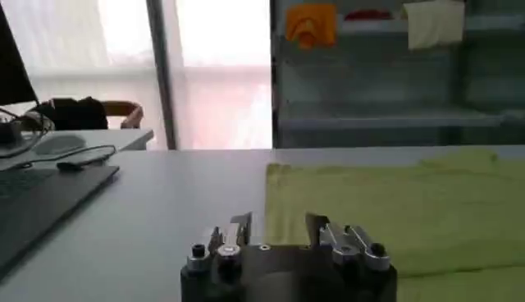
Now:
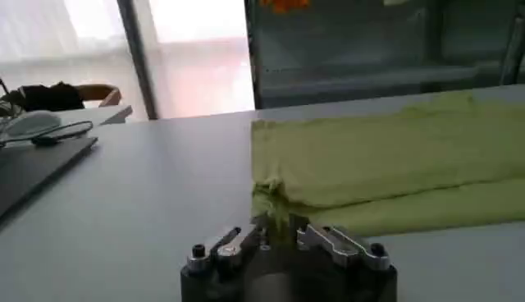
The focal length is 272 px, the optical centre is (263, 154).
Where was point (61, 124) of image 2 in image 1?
[86, 145]
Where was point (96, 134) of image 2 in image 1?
[117, 163]
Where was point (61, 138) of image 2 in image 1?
[84, 164]
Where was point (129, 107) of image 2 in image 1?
[150, 132]
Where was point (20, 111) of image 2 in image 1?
[49, 123]
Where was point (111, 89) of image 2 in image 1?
[135, 107]
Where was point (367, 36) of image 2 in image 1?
[389, 75]
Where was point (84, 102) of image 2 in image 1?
[108, 118]
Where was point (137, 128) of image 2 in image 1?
[157, 158]
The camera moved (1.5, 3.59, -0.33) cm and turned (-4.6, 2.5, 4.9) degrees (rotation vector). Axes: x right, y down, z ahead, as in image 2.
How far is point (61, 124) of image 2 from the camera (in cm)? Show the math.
Same point in image 1: (86, 145)
Lens distortion: small
Corrected for the turn = (86, 145) rotated by (4.6, -2.5, -4.9) degrees = (67, 139)
Shift in y = 139 − 124 = 15 px
Pixels from centre = 139 − 154 = -15 px
Depth = (focal length × move down − pixels from centre × move ahead) ÷ shift = (272 × 3.59 − (-15) × (-0.33)) ÷ 15 = (976.48 − 4.95) ÷ 15 = 971.53 ÷ 15 = 64.8 cm
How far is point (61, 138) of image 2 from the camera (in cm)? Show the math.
Same point in image 1: (84, 164)
Lens distortion: small
Corrected for the turn = (84, 164) rotated by (4.6, -2.5, -4.9) degrees = (68, 158)
Shift in y = 158 − 138 = 20 px
Pixels from centre = 158 − 154 = 4 px
Depth = (focal length × move down − pixels from centre × move ahead) ÷ shift = (272 × 3.59 − 4 × (-0.33)) ÷ 20 = (976.48 − (-1.32)) ÷ 20 = 977.8 ÷ 20 = 48.9 cm
